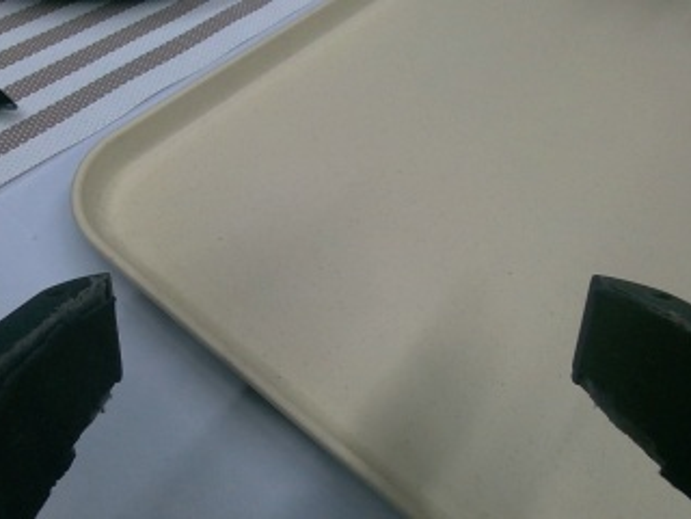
1. For this photo, is the point at (169, 260) or the point at (681, 221) closer to the camera?
[a] the point at (681, 221) [b] the point at (169, 260)
b
2. Judging from the image, how far is the point at (299, 180) from the point at (217, 72)?
[a] 5.6 cm [b] 3.8 cm [c] 12.4 cm [d] 8.4 cm
a
3. Along the viewing direction, how far away is the point at (469, 453)?
[a] 20.1 cm [b] 8.3 cm [c] 12.9 cm
c
4. So how far away from us is the point at (413, 245) in this picture?
[a] 16.5 cm [b] 9.5 cm
a
5. Find the distance between the point at (217, 72) and the camera.
[a] 9.2 cm [b] 18.1 cm
b
